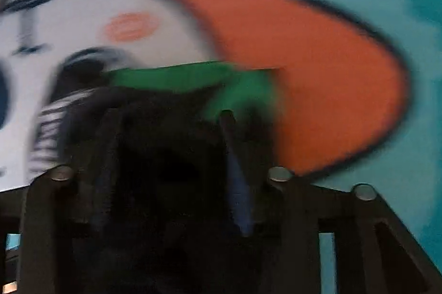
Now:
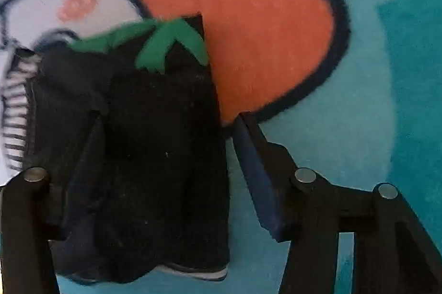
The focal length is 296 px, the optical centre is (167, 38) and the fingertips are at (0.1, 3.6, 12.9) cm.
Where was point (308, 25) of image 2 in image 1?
[377, 91]
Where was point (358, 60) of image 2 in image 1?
[414, 129]
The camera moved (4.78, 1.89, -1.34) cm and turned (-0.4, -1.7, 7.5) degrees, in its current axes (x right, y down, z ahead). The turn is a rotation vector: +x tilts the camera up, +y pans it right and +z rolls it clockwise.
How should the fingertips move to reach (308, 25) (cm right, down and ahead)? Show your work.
Match in image 1: (377, 91)
Lens distortion: too large to triangulate
Depth by eye ≈ 13.3 cm
Right of the camera ≈ 6.9 cm
Down from the camera ≈ -0.6 cm
Offset = (right, down, depth) − fingertips = (6.9, -0.6, 13.3) − (0.1, 3.6, 12.9) = (6.8, -4.2, 0.4) cm
If I closed now, would that point be between the fingertips? no
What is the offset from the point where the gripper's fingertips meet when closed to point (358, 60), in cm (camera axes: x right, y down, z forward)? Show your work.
Match in image 1: (414, 129)
Lens distortion: too large to triangulate
Depth by eye ≈ 11.6 cm
Right of the camera ≈ 8.9 cm
Down from the camera ≈ 1.0 cm
Offset = (right, down, depth) − fingertips = (8.9, 1.0, 11.6) − (0.1, 3.6, 12.9) = (8.8, -2.6, -1.3) cm
If I closed now, would that point be between the fingertips? no
